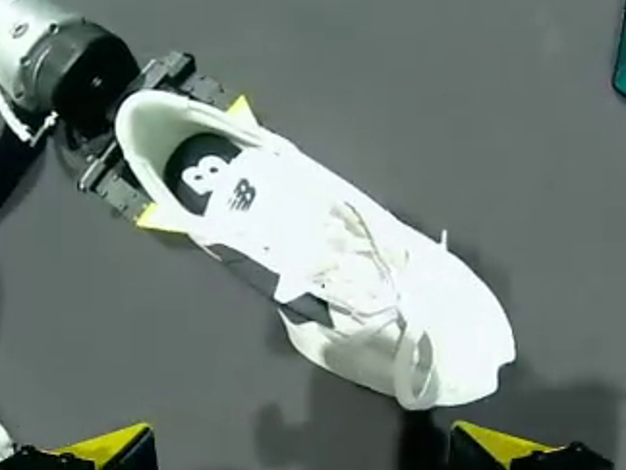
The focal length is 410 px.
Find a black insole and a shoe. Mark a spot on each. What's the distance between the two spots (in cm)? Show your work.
Black insole: pixel (192, 169), depth ≈ 28.3 cm
Shoe: pixel (377, 302), depth ≈ 20.4 cm
Offset across the image ≈ 15.0 cm
Depth offset = 28.3 - 20.4 = 7.9 cm
Straight-line distance = sqrt(offset across the image^2 + depth offset^2) = sqrt(15.0^2 + 7.9^2) = 17.0 cm
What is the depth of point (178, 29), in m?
0.36
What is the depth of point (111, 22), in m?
0.38
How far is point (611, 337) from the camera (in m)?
0.26
